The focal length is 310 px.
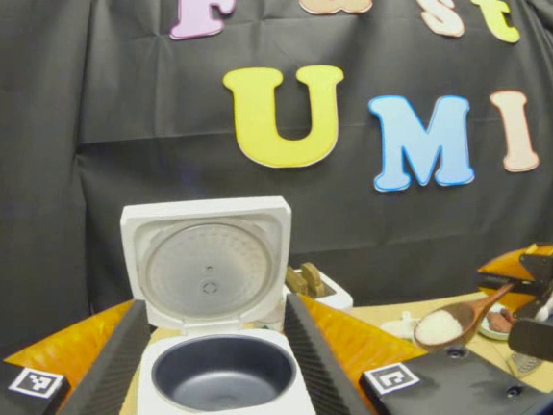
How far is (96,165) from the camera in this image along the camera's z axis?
89.7 centimetres

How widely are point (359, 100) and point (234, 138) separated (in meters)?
0.41

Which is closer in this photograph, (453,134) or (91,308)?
(453,134)

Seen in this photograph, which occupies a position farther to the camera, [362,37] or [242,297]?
[362,37]

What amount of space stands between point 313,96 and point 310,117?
2.90 inches

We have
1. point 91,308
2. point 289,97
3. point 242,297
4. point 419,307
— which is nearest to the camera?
point 242,297

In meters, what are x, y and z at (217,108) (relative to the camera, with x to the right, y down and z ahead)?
(-0.173, -0.342, 0.877)

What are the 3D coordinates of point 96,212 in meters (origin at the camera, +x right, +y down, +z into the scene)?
(-0.611, 0.035, 0.926)

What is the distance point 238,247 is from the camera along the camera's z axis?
0.47 m

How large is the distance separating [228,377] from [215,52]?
1000 mm

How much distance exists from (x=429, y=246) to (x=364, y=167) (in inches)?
15.11

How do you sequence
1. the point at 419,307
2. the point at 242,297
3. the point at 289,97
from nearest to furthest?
the point at 242,297
the point at 419,307
the point at 289,97

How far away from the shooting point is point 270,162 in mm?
902

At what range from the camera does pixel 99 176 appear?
35.57 inches

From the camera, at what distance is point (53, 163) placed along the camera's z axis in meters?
0.76

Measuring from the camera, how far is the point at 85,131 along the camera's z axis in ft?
2.88

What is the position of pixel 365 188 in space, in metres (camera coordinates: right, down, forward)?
(0.276, -0.060, 0.916)

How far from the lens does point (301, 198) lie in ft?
3.03

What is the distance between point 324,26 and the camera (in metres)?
0.83

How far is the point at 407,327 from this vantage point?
26.74 inches

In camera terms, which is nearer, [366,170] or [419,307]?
[419,307]

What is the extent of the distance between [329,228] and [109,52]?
102.5cm

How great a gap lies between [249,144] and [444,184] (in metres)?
0.66
